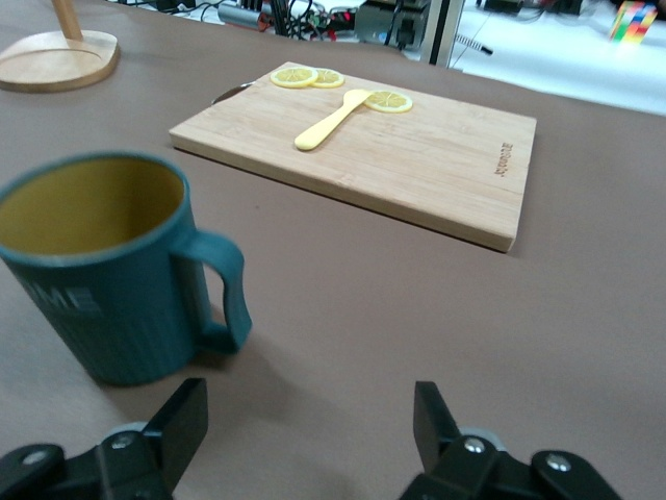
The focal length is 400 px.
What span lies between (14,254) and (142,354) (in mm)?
73

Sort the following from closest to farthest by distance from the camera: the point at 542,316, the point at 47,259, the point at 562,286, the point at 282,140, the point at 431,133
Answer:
1. the point at 47,259
2. the point at 542,316
3. the point at 562,286
4. the point at 282,140
5. the point at 431,133

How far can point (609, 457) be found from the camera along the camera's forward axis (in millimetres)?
205

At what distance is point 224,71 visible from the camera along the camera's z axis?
0.559 m

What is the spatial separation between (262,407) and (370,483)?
0.066m

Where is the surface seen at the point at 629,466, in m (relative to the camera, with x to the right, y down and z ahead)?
(0.148, 0.107, 0.202)

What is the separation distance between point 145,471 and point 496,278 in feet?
0.858

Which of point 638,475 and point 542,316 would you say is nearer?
point 638,475

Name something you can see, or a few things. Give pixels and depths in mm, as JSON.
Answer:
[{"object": "cup", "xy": [105, 266], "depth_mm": 152}]

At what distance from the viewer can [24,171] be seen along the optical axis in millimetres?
354

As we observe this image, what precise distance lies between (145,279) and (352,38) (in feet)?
2.312

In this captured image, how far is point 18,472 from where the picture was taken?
94 millimetres

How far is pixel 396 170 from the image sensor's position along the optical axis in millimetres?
363

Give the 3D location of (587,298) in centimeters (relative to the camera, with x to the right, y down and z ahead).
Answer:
(17.9, 3.1, 28.6)

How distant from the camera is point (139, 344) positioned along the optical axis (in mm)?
191

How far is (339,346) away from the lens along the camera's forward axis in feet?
0.800

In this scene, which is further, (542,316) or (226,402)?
(542,316)

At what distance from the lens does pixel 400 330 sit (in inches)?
10.03
